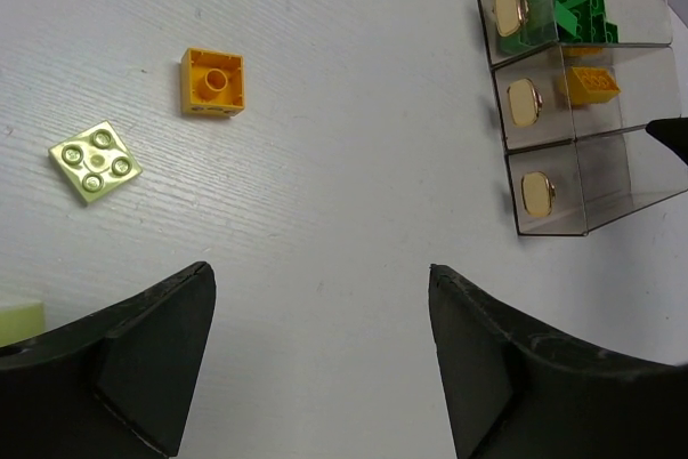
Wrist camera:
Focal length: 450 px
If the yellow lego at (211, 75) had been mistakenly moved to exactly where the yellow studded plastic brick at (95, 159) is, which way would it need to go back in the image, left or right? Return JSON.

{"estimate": "right"}

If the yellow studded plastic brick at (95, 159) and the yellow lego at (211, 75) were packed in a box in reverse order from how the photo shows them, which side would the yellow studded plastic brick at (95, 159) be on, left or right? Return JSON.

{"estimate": "right"}

